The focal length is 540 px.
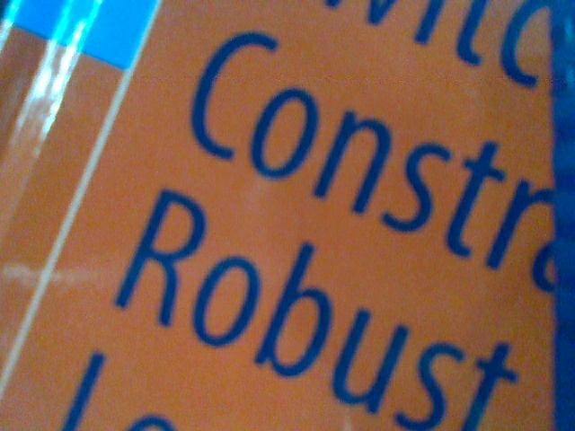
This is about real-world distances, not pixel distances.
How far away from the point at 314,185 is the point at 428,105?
0.045ft

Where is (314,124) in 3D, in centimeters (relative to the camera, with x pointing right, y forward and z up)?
(0.3, 5.4, 0.9)

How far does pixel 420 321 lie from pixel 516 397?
1.2cm

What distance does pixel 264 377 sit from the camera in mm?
54

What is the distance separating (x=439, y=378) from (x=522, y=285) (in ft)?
0.04

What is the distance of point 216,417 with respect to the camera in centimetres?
5.4

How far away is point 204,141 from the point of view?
0.05m

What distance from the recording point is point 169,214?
54mm

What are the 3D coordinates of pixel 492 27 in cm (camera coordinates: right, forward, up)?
(2.0, 5.4, 1.8)

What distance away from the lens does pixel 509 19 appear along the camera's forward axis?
0.05 metres

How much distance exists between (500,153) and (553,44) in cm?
1.2

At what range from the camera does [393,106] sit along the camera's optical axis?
0.177ft

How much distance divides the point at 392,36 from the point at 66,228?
0.04 m

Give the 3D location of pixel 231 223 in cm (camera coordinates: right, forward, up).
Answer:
(-0.6, 5.4, -0.1)

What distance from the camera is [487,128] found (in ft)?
0.18

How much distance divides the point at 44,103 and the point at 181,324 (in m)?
0.03

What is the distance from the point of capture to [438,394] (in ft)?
0.18

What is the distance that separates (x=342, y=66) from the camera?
5.4 centimetres
